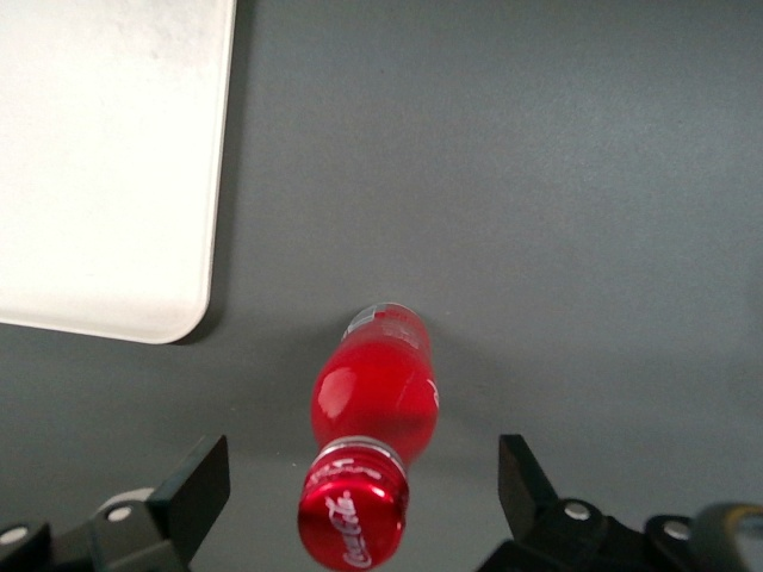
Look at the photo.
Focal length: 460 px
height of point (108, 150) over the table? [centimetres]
0.0 centimeters
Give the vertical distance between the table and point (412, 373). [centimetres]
12.4 centimeters
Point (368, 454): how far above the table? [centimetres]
17.1 centimeters
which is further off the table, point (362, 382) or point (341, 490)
point (341, 490)
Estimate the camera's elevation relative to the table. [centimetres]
28.9 centimeters
